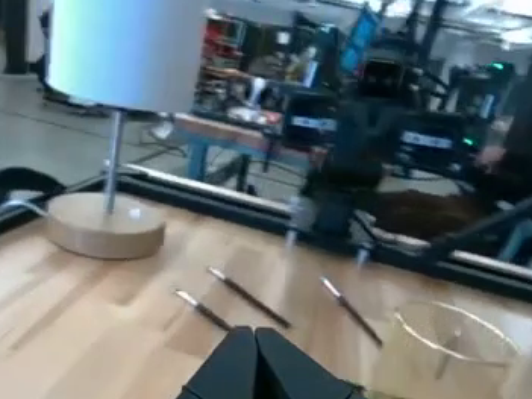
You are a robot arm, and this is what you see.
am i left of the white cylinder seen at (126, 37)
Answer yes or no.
No.
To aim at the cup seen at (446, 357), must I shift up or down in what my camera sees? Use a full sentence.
Per the wrist feed, pointing the jaws at the cup seen at (446, 357) needs a move down.
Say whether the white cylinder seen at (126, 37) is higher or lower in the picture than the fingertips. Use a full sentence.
The white cylinder seen at (126, 37) is higher in the picture.
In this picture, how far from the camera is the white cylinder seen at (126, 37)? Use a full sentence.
The white cylinder seen at (126, 37) is at a depth of 18.1 in.
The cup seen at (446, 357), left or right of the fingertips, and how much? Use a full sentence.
The arm's lateral step to align the jaws with the cup seen at (446, 357) is 5.0 in right.
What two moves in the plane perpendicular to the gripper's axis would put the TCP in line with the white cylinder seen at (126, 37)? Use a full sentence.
The sideways and vertical offset from the gripper's axis to the white cylinder seen at (126, 37) is 3.8 in left and 4.0 in up.
